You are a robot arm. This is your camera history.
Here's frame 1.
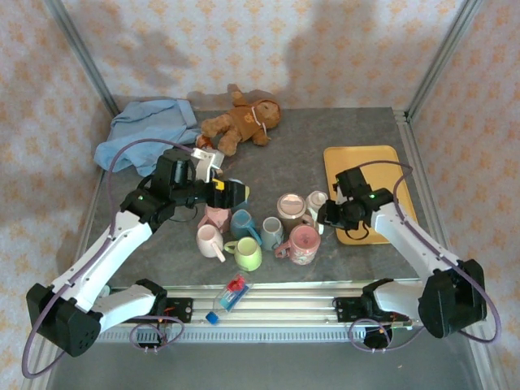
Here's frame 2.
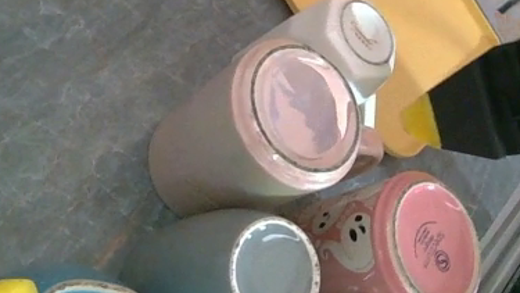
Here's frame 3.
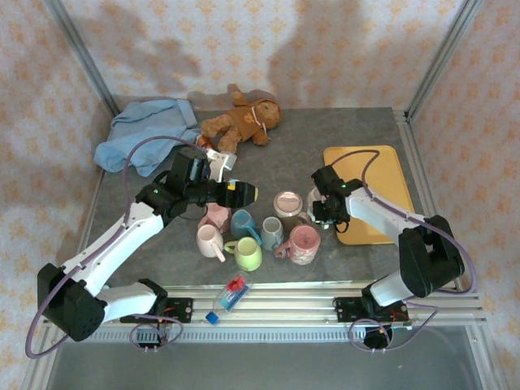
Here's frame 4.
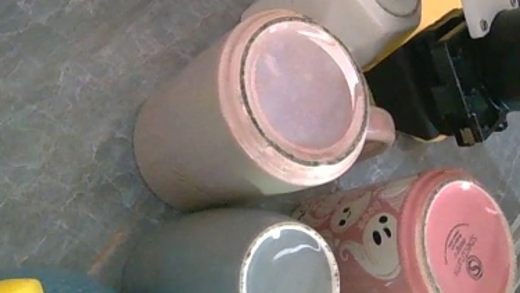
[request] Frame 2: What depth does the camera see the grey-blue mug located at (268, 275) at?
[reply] ~25.7 cm.
